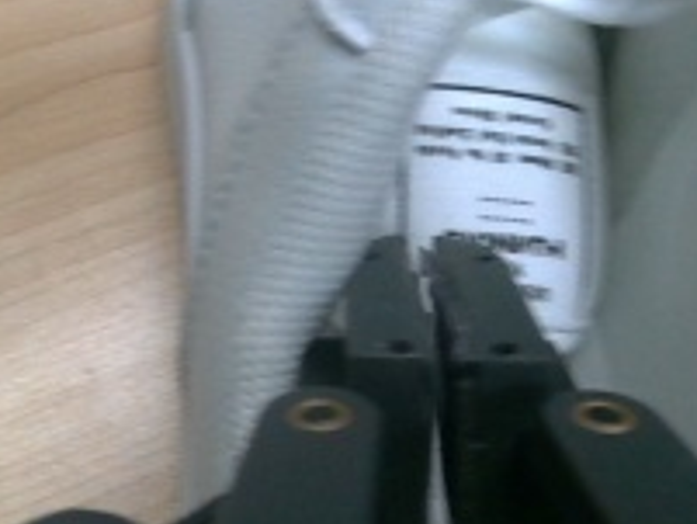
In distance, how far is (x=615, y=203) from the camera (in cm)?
12.9

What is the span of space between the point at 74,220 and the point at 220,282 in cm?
7.6

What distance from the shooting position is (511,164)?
12.4 centimetres

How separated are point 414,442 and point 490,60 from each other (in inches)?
2.92

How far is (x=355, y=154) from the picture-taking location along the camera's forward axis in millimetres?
100

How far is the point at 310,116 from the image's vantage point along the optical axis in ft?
0.332

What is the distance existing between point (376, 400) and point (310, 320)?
2.2 cm

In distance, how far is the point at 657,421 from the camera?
0.072m

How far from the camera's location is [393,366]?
83mm

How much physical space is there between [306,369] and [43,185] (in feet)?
0.345

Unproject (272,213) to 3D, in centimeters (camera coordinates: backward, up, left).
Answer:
(-10.1, 0.6, 1.0)

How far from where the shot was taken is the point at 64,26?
0.188m

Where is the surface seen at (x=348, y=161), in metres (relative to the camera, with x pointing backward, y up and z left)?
(-0.100, 0.013, 0.000)

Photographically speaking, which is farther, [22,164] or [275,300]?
[22,164]

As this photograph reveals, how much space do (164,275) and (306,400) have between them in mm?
99

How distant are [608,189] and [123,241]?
0.338ft

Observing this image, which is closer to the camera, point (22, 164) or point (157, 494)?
point (157, 494)

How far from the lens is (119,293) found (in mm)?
164

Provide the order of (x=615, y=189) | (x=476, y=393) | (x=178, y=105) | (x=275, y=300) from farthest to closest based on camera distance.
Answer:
(x=178, y=105)
(x=615, y=189)
(x=275, y=300)
(x=476, y=393)

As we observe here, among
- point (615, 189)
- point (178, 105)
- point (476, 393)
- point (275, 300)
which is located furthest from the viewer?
point (178, 105)

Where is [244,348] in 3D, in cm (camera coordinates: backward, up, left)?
(-10.1, -1.2, 1.4)

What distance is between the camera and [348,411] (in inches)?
2.96

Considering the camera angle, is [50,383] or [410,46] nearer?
[410,46]
